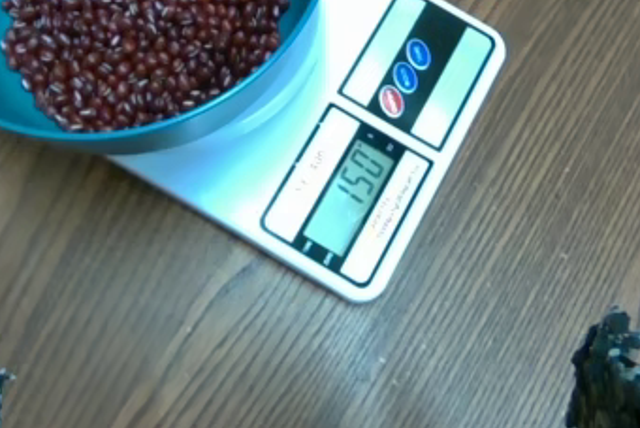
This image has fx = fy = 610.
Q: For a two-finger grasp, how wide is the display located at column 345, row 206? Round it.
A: about 2 cm
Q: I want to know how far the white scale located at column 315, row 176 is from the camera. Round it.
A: about 28 cm
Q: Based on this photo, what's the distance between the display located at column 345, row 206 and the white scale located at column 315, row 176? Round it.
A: about 2 cm
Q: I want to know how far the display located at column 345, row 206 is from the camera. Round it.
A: about 27 cm
